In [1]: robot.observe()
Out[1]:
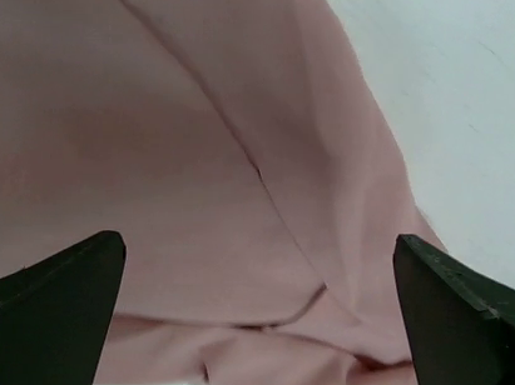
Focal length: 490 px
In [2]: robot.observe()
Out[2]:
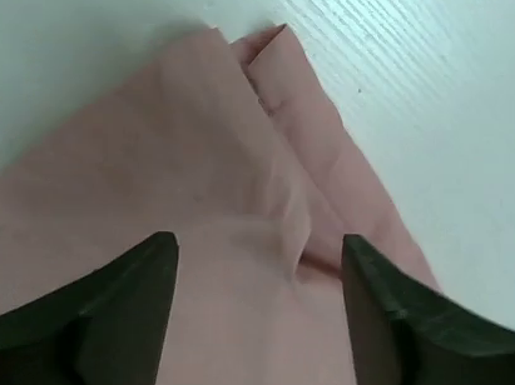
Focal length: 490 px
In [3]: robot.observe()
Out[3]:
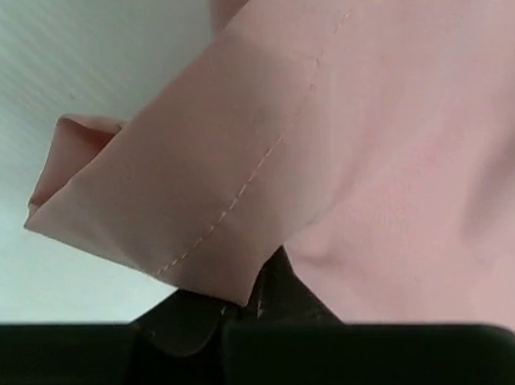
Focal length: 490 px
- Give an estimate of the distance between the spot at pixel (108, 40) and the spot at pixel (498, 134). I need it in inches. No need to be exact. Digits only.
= 5
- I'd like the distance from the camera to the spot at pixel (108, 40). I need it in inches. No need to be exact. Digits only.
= 5
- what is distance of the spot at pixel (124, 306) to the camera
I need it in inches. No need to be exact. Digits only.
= 8
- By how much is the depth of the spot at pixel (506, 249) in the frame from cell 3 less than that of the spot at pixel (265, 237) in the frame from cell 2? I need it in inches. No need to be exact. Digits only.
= 3
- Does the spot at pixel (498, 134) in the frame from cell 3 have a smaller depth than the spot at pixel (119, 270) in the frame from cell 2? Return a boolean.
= false
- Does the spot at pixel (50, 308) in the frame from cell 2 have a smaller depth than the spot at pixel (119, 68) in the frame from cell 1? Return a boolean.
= true
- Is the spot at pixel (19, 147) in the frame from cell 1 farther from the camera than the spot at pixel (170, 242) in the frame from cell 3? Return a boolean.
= true
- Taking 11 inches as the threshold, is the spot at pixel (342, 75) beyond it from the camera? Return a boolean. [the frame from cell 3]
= false
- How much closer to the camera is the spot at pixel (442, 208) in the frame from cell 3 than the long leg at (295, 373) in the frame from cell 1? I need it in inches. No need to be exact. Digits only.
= 3
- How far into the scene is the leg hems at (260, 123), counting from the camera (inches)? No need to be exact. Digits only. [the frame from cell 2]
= 10
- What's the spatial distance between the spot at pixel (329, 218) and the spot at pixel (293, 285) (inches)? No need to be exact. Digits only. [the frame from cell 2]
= 2
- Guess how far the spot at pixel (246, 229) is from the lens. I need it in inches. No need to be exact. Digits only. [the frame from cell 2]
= 10
